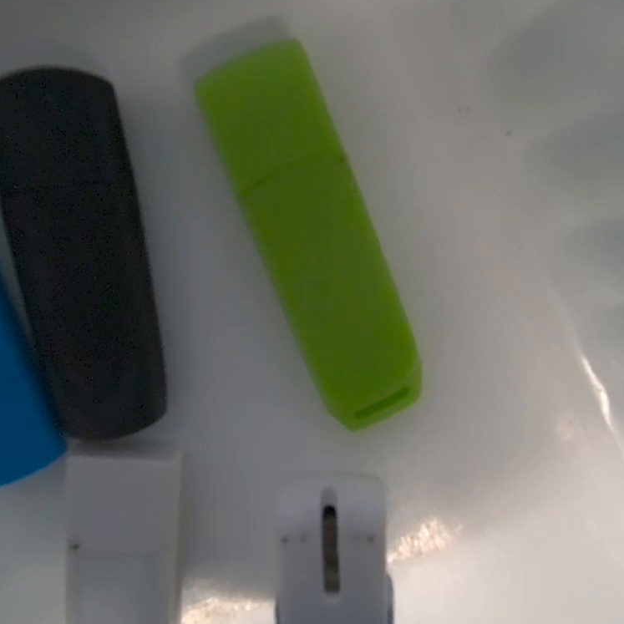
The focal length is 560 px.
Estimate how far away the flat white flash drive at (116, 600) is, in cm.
9.8
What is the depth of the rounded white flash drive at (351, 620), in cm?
8.3
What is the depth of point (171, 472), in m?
0.100
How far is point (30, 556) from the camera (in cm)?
10.2
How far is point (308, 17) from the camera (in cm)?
8.8
